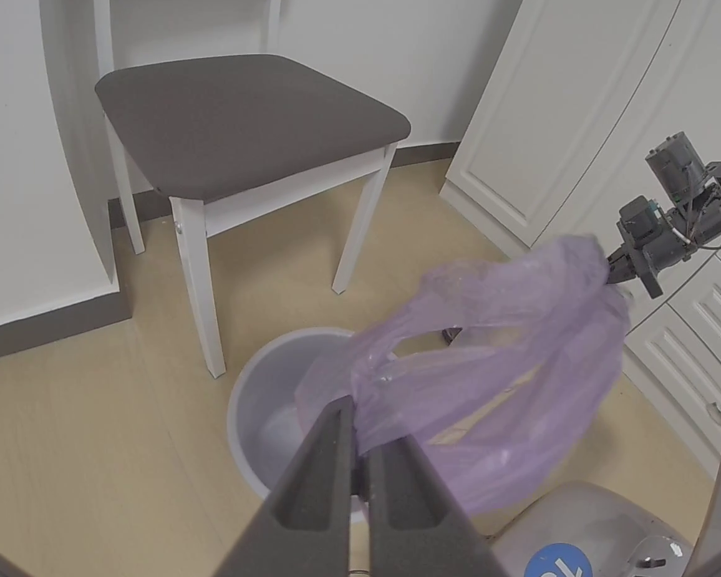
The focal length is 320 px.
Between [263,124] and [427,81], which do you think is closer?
[263,124]

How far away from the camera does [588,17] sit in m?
0.529

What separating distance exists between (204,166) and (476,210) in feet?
3.280

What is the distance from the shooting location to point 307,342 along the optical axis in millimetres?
422

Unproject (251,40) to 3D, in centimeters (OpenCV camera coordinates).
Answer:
(-24.2, -53.6, 55.4)

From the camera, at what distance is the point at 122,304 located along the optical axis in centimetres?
54.0

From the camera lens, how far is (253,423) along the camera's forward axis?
1.406ft

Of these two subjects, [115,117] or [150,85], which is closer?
[115,117]

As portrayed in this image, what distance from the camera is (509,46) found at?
0.724 metres

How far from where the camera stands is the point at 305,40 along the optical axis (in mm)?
628

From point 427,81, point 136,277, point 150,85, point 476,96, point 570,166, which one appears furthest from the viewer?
point 476,96

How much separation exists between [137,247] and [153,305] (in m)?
0.160

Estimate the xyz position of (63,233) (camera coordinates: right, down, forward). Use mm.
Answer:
(-452, -65, 374)

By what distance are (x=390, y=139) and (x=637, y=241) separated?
1.108 ft

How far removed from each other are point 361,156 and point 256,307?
0.409 metres

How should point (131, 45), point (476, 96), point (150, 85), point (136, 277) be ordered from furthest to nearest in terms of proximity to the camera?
1. point (476, 96)
2. point (136, 277)
3. point (131, 45)
4. point (150, 85)

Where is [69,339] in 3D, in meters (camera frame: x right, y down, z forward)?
(-0.571, 0.125, 0.503)

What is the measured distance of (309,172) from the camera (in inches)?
15.08

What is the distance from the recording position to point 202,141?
0.279 meters

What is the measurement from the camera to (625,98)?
564 mm

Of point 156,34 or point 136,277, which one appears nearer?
point 156,34

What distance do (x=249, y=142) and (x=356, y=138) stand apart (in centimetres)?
13.8

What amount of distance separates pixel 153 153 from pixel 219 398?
447 millimetres
